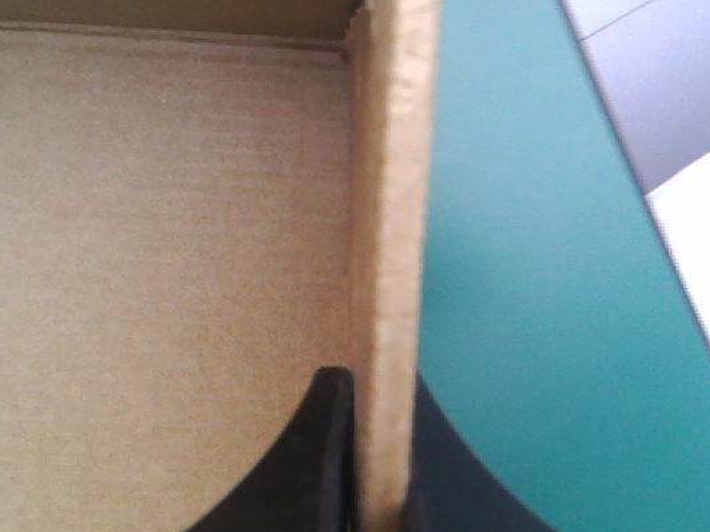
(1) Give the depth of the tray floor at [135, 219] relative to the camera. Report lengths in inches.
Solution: Roughly 6.5 in from the viewpoint.
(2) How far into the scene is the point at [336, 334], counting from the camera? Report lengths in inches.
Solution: 6.8 in from the camera.
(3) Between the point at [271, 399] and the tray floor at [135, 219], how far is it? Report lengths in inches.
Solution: My estimate is 2.3 in.
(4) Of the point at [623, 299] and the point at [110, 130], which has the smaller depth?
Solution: The nearer one is the point at [110, 130].
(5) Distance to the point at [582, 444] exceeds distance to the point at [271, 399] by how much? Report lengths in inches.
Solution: 1.4 in.
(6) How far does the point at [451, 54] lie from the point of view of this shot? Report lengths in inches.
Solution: The camera is 7.5 in from the point at [451, 54].
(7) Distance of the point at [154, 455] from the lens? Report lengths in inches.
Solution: Estimated at 7.0 in.
